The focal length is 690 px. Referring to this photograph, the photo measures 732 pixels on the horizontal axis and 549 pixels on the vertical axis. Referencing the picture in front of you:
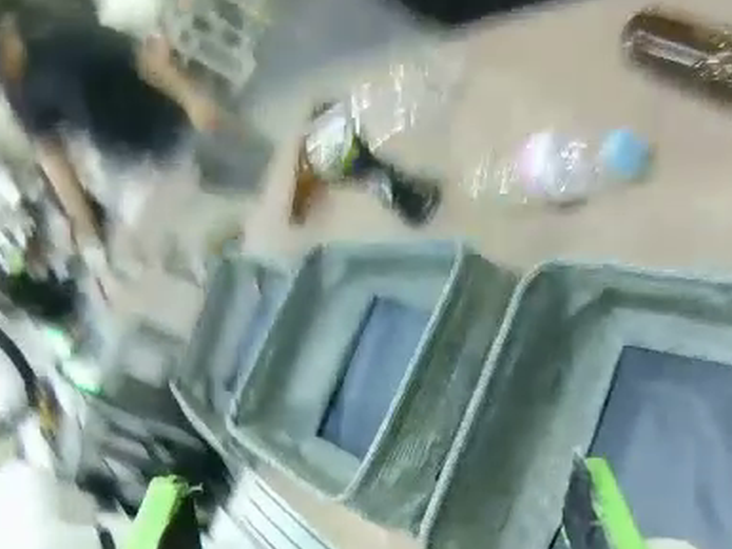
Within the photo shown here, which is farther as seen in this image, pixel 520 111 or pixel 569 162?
pixel 520 111

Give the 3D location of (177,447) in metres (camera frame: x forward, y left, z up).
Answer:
(2.440, 0.700, -0.640)

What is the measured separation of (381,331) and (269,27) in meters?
5.049

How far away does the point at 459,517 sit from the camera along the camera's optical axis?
435mm

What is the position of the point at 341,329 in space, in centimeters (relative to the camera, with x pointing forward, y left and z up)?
(73.7, 2.6, -5.9)

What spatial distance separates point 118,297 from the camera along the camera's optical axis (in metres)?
2.419

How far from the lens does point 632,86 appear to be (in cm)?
54.9

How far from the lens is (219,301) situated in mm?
997

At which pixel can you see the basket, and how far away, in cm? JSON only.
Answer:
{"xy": [702, 327], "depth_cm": 39.5}

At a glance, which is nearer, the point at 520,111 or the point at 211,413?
the point at 520,111

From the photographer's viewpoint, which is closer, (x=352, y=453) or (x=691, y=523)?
(x=691, y=523)

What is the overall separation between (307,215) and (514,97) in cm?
39.7

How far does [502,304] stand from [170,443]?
2.203 m

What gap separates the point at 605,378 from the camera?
17.48 inches

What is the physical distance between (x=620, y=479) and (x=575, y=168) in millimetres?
279

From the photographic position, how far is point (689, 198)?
0.460 meters

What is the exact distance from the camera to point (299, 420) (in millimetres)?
719

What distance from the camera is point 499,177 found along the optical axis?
657 mm
